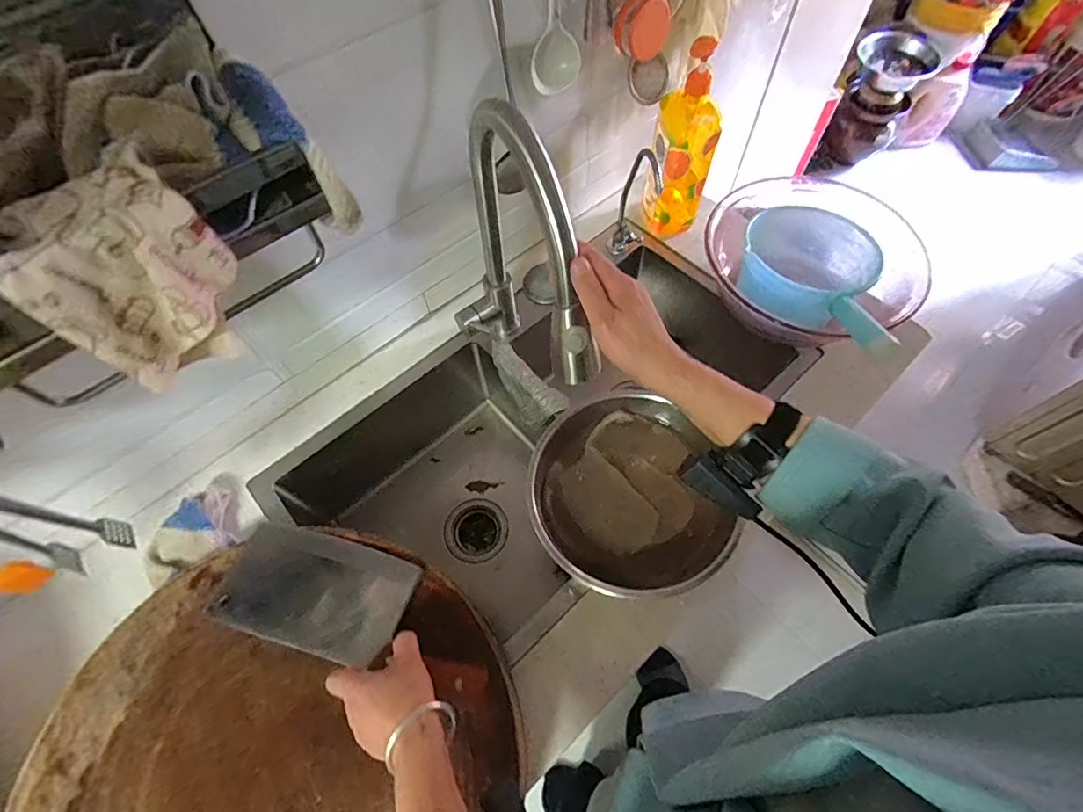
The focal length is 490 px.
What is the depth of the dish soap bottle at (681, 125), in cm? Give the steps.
Edge pixels: (704, 35), (670, 237)
Actual size ≈ 30.4 cm
Apparent size = √((704 - 670)² + (237 - 35)²) = 205 px
Distance from the camera = focal length × actual size / apparent size = 490 × 30.4 / 205 = 72.7 cm
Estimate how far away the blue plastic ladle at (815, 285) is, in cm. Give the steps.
Edge pixels: (737, 276), (881, 276)
Actual size ≈ 19.9 cm
Apparent size = 881 - 737 = 144 px
Distance from the camera = focal length × actual size / apparent size = 490 × 19.9 / 144 = 67.7 cm
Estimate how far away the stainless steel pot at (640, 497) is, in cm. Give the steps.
Edge pixels: (532, 521), (742, 521)
Actual size ≈ 26.2 cm
Apparent size = 742 - 532 = 210 px
Distance from the camera = focal length × actual size / apparent size = 490 × 26.2 / 210 = 61.1 cm
